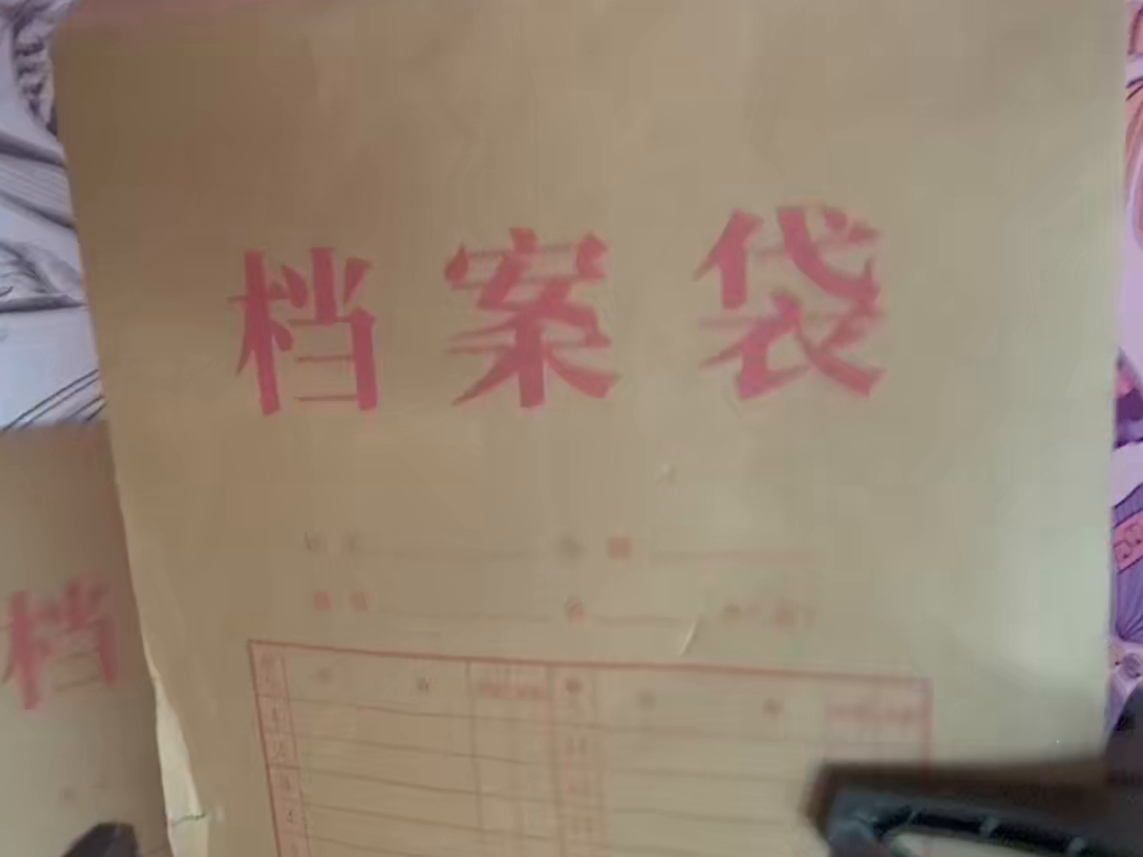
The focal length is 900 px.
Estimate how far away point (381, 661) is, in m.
0.189
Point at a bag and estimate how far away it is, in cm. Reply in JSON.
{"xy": [578, 445], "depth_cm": 16.9}
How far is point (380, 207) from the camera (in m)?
0.166
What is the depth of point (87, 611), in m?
0.334
